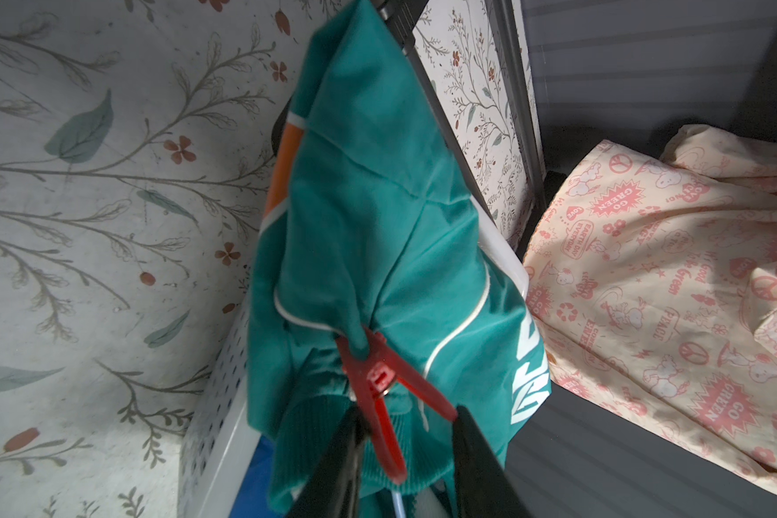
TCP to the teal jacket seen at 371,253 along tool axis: 28 millimeters
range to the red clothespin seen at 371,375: 91 millimeters
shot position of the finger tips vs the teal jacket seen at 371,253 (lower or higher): lower
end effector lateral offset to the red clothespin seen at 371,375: left by 10 millimeters
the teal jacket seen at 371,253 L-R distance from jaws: left by 12 millimeters
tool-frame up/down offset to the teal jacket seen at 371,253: up by 42 millimeters
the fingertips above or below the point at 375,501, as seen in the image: above
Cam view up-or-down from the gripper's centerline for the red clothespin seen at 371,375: up
